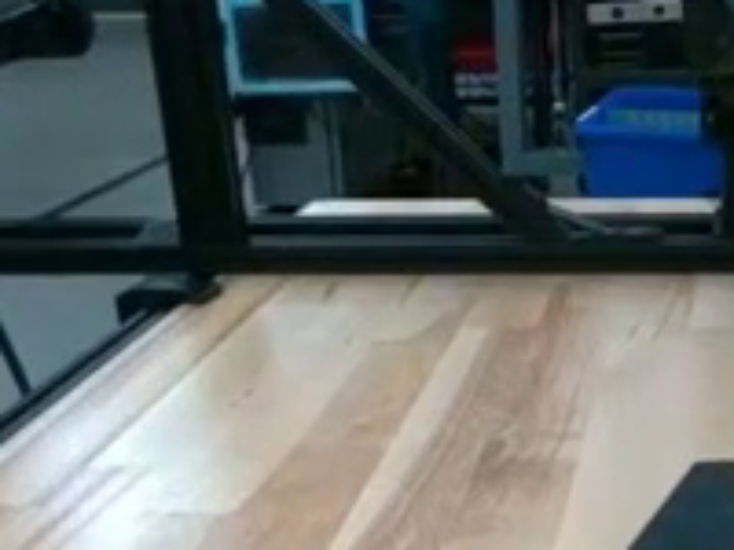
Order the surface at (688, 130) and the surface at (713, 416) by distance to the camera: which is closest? The surface at (713, 416)
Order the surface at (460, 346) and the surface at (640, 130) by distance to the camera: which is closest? The surface at (460, 346)
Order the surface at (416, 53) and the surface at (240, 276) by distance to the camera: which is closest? The surface at (240, 276)
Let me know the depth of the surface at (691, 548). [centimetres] Approx. 8.3 centimeters
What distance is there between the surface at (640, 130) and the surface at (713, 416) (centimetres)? Approx. 170.2 centimeters
